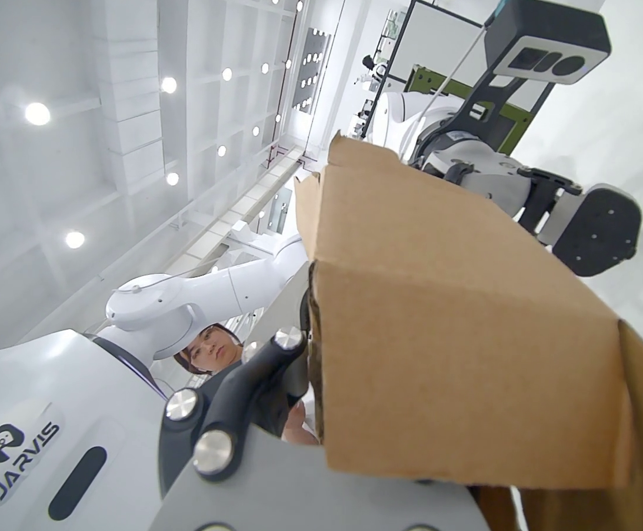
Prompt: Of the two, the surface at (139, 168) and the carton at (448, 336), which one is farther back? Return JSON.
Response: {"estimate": "surface at (139, 168)"}

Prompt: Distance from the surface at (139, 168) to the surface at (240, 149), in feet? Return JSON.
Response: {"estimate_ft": 7.0}

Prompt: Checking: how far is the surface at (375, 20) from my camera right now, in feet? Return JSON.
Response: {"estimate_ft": 14.4}

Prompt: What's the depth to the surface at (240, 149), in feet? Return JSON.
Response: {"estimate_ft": 18.8}

